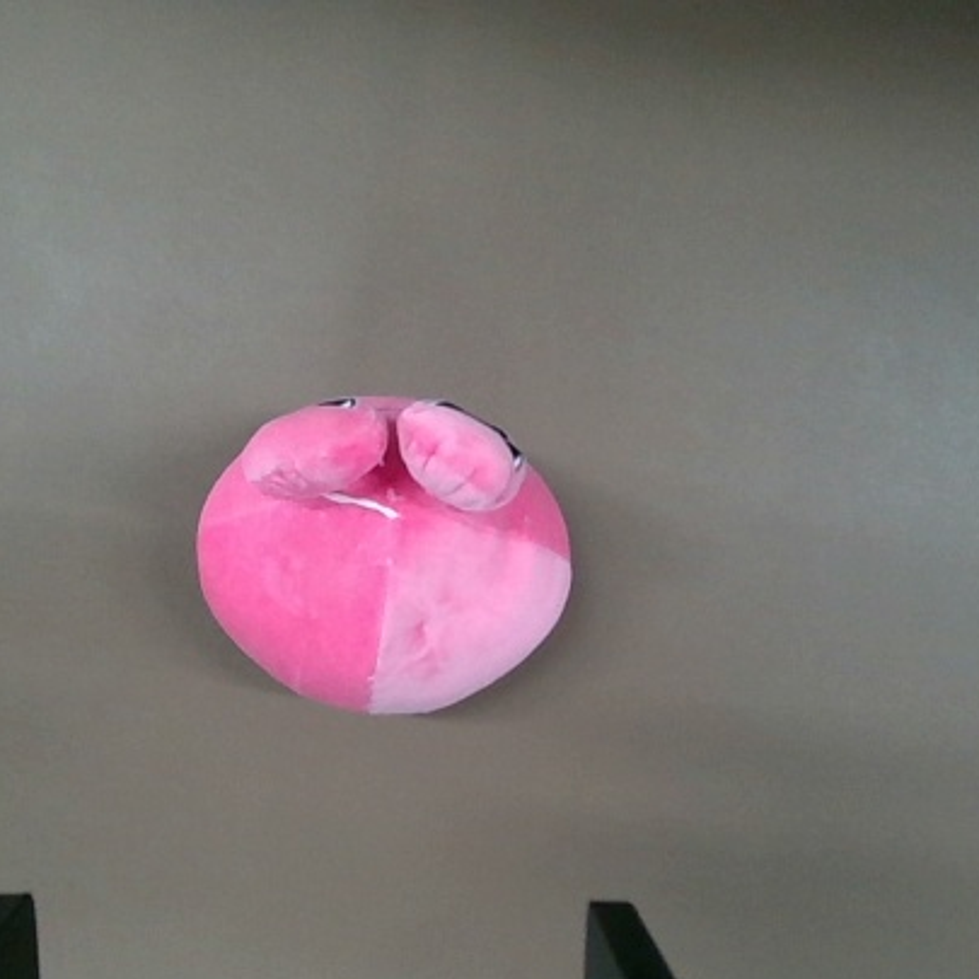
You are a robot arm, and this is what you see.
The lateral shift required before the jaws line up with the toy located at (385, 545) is 1.4 cm right.
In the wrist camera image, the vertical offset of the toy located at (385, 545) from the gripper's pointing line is 4.8 cm up.
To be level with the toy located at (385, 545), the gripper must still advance 24.7 cm.
